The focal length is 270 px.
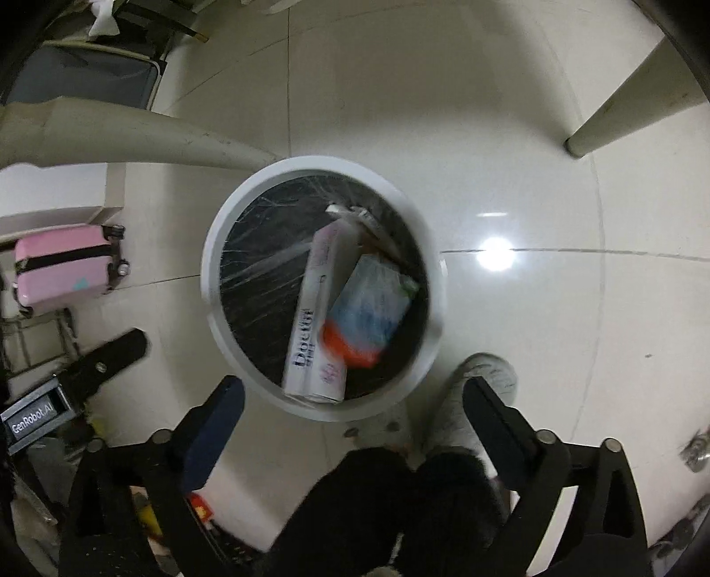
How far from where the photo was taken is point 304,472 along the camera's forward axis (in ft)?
1.772

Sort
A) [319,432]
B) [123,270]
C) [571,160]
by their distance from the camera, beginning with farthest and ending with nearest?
[123,270]
[319,432]
[571,160]

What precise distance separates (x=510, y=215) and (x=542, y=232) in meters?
0.053

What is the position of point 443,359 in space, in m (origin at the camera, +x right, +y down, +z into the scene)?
(0.128, 0.084, 0.388)

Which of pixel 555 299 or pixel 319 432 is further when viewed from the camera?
pixel 319 432

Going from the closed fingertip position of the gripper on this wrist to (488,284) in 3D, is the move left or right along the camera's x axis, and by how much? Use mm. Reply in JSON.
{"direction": "right", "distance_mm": 179}

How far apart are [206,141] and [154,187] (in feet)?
1.337

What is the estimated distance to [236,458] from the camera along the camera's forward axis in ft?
1.976

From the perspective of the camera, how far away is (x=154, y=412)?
0.720 meters

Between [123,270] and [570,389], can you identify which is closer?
[570,389]

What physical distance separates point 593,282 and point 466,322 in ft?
0.717

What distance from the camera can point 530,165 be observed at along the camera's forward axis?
0.950 ft

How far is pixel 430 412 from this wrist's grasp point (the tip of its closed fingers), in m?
0.328

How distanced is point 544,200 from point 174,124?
0.473 metres

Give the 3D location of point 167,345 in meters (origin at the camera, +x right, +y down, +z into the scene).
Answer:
(-0.505, 0.113, 0.594)

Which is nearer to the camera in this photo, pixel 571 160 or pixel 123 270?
pixel 571 160

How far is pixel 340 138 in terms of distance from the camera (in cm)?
35.7

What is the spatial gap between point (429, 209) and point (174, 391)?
2.592 ft

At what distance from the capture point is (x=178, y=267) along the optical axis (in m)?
0.518

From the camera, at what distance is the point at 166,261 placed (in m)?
0.529

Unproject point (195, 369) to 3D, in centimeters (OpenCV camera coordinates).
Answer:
(-39.7, 16.4, 57.4)

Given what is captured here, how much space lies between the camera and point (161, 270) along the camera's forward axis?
0.542 metres

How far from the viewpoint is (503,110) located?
0.278m

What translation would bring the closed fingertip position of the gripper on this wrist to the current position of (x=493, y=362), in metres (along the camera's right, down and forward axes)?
(0.190, 0.048, 0.220)

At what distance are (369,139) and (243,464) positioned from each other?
0.789m

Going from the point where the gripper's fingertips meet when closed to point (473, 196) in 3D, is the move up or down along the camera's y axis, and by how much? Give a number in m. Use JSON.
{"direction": "up", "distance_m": 0.179}

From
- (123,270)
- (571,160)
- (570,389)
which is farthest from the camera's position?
(123,270)
